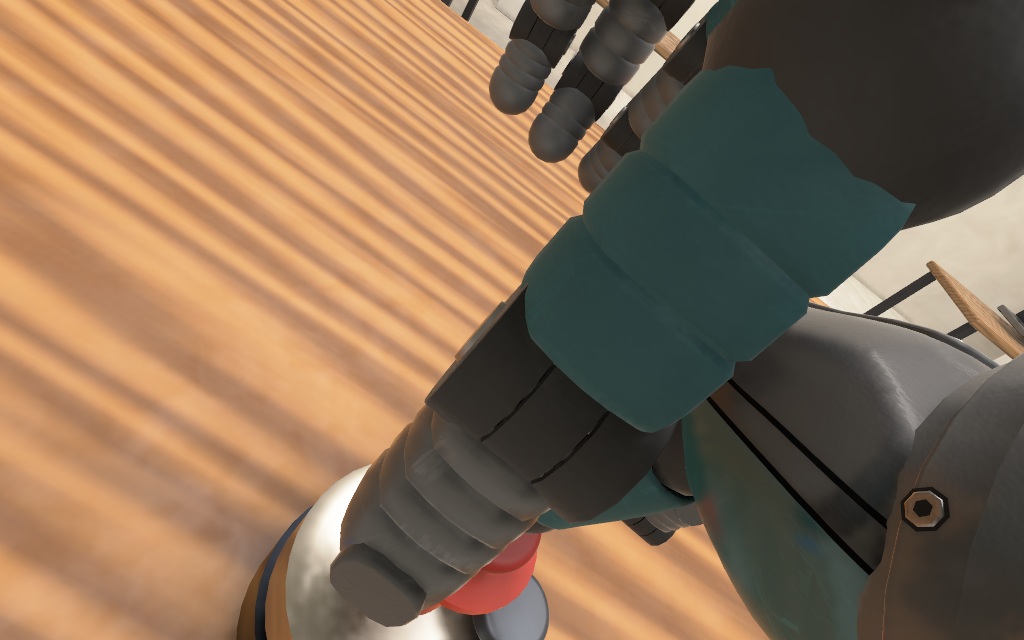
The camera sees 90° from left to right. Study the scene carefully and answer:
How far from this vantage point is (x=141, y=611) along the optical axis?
0.228 m

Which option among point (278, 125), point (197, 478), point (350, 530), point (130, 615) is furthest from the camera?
point (278, 125)

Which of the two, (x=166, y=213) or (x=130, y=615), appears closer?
(x=130, y=615)

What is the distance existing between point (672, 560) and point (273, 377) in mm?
337

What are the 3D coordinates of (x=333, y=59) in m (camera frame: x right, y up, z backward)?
(-0.214, 0.312, -0.613)

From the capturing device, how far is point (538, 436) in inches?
1.58

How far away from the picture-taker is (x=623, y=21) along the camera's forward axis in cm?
12.2

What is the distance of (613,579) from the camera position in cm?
37.5

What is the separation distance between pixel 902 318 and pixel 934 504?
6.482 meters

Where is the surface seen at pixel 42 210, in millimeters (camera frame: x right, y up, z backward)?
(-288, 67, -314)

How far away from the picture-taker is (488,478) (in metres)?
0.043

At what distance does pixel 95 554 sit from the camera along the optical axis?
9.11 inches

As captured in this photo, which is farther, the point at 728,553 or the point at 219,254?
the point at 219,254

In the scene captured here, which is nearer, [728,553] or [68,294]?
[728,553]

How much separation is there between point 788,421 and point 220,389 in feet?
1.054

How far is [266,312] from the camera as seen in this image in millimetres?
354

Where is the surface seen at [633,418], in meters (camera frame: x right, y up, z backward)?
(0.009, -0.007, -0.039)

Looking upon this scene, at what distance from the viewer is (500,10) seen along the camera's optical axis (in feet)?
13.423

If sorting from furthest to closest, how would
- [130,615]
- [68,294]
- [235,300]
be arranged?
1. [235,300]
2. [68,294]
3. [130,615]

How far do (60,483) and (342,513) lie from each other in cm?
14.1

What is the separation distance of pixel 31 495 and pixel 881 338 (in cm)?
32.2

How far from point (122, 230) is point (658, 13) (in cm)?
35.9

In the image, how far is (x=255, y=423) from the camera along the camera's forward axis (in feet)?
1.000
